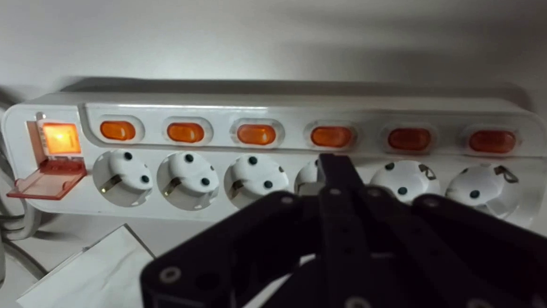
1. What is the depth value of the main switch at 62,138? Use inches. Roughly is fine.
8 inches.
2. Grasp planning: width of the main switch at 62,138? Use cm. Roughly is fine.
2 centimetres.
